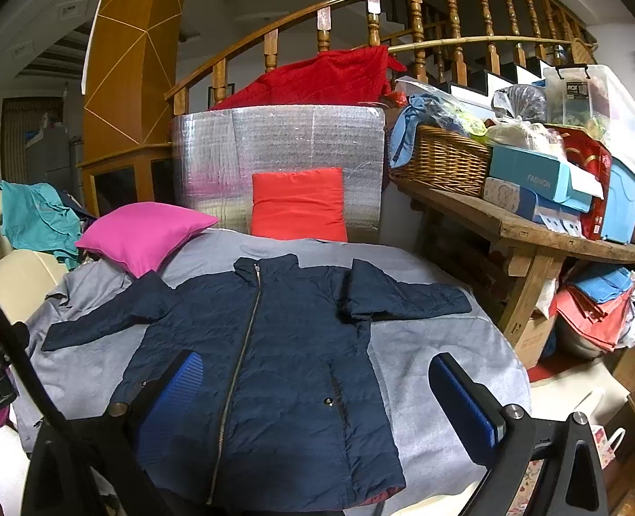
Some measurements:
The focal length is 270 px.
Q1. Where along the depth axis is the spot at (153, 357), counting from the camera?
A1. Roughly 41.6 cm.

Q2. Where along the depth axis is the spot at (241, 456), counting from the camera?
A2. Roughly 27.2 cm.

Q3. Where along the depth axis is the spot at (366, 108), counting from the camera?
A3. Roughly 105.7 cm.

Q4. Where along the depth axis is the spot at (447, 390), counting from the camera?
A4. Roughly 8.8 cm.

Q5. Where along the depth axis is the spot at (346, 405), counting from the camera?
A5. Roughly 35.2 cm.

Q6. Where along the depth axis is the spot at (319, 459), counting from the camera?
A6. Roughly 27.8 cm.

